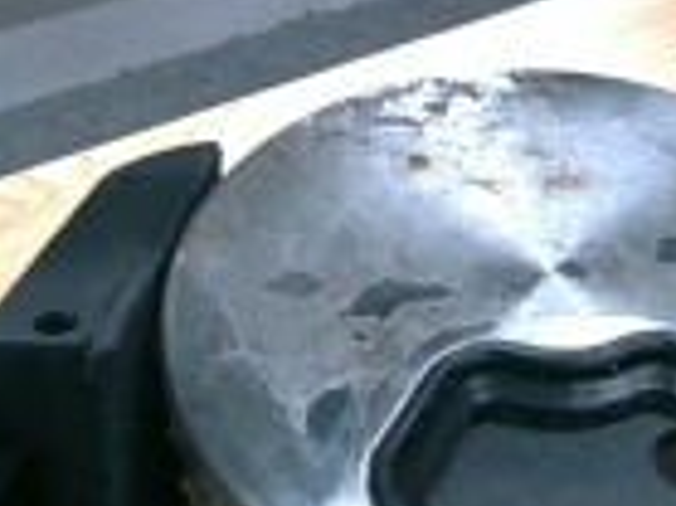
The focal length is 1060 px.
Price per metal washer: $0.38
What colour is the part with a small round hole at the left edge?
It is black.
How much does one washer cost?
$0.38
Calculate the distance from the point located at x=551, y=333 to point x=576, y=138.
2 centimetres
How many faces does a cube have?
A cube has six faces.
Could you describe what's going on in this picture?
A round, worn metal disc with dark patches and a few rusty-looking spots fills much of the view, seen close up. Black gripper-like parts sit at the left and lower right, and a pale wood-grain surface lies behind, with a grey band across the top left.
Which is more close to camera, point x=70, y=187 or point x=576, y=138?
point x=576, y=138
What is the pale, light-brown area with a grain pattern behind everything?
It is a wooden or wood-look surface.
